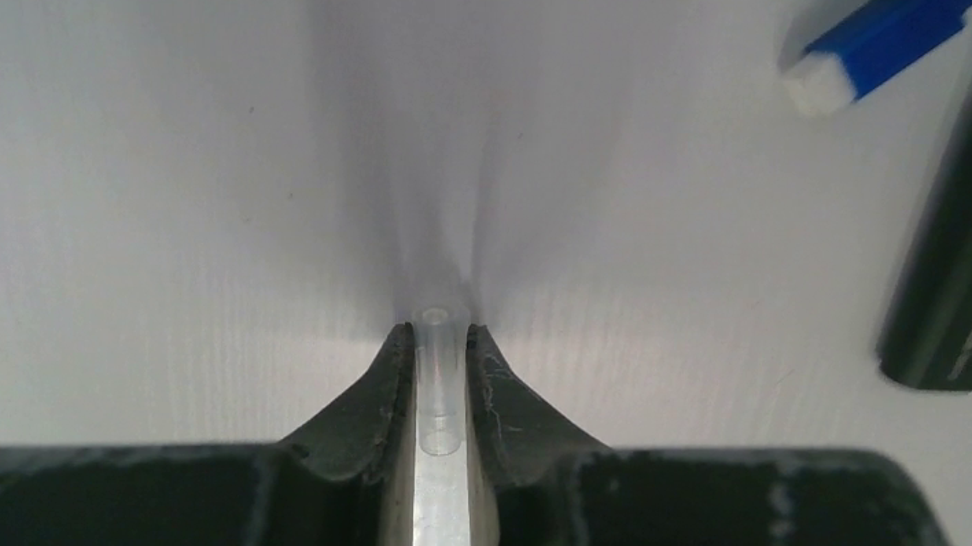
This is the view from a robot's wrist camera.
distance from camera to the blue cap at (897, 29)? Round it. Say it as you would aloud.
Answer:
Eleven centimetres.
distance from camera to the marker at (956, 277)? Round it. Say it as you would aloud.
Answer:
Fourteen centimetres.
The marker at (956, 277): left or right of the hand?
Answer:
Right.
